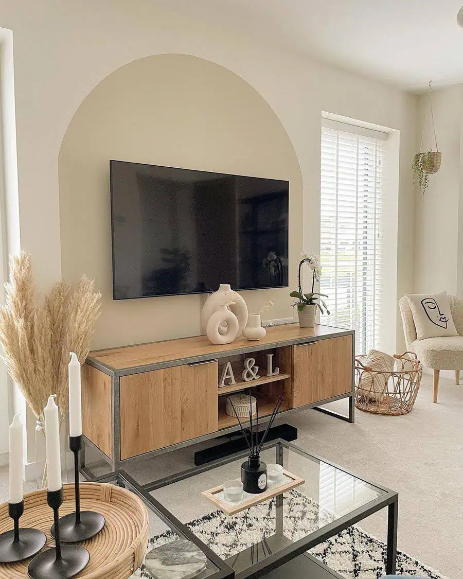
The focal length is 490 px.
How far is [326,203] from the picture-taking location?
13.5 ft

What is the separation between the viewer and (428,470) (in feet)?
8.80

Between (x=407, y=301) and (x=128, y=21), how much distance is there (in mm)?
2989

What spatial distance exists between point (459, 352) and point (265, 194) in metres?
1.94

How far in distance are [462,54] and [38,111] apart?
3097mm

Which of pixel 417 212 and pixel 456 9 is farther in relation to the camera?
pixel 417 212

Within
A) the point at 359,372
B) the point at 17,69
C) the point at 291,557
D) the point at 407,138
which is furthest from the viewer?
the point at 407,138

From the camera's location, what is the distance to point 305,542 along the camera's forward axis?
1.44 metres

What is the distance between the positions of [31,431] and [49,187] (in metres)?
1.29

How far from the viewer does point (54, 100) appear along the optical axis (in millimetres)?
2545

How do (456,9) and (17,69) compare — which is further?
(456,9)

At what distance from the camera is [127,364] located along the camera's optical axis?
2381 mm

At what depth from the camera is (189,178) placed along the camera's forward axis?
2.95m

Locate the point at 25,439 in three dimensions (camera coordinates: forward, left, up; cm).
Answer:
(258, 109, -79)

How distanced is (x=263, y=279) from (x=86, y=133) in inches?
57.8

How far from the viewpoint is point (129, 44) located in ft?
9.09

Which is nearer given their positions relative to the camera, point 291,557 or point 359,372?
point 291,557

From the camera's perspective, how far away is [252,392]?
3264 millimetres

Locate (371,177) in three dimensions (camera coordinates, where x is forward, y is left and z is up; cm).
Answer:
(456, -131, 104)

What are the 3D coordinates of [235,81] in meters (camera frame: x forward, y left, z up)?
(3.25, -0.03, 1.39)

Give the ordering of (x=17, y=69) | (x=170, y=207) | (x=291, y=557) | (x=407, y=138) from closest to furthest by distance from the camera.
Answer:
(x=291, y=557), (x=17, y=69), (x=170, y=207), (x=407, y=138)

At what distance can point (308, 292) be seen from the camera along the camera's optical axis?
12.4 feet

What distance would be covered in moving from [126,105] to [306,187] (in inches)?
60.7
